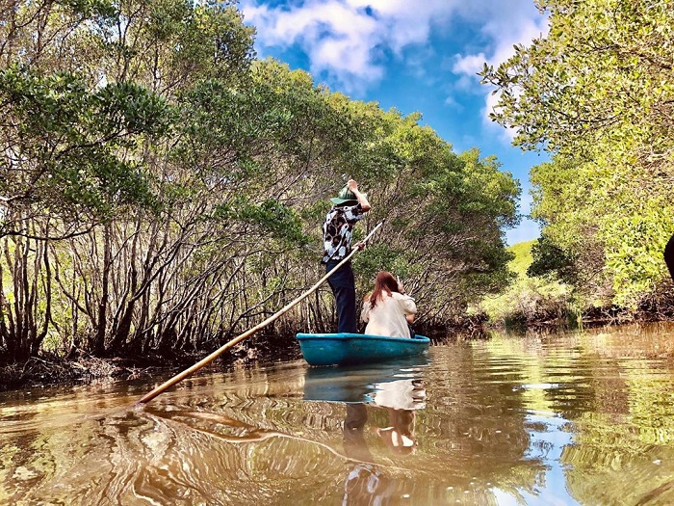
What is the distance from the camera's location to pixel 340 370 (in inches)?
219

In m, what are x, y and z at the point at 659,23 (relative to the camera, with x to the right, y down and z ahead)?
(4.25, -3.03, 6.53)

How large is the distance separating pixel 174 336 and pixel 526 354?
7.80 metres

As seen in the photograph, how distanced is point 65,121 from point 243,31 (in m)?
6.74

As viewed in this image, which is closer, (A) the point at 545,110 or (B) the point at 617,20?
(B) the point at 617,20

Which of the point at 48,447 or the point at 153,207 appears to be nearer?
the point at 48,447

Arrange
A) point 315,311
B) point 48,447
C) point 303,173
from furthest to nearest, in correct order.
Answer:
point 315,311 > point 303,173 > point 48,447

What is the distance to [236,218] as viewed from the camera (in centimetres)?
989

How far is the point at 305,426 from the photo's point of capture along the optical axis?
2332 mm

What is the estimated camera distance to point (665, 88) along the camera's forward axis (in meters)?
6.72

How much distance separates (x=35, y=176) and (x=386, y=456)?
6621 mm

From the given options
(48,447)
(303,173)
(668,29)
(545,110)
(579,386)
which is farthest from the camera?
(303,173)

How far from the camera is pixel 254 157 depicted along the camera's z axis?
1275 centimetres

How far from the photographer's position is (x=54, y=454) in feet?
6.70

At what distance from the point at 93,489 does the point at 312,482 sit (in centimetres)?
69

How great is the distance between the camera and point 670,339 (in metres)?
8.62

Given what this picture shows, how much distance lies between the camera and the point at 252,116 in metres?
10.8

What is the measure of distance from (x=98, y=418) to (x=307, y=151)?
12.7 meters

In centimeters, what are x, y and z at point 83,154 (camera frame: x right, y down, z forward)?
(-353, -137, 688)

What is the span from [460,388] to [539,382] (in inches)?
27.0

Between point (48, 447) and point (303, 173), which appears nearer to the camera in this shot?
point (48, 447)

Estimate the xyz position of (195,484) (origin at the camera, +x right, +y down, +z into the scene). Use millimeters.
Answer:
(-442, 725, 1550)

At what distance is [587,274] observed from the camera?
25906 mm
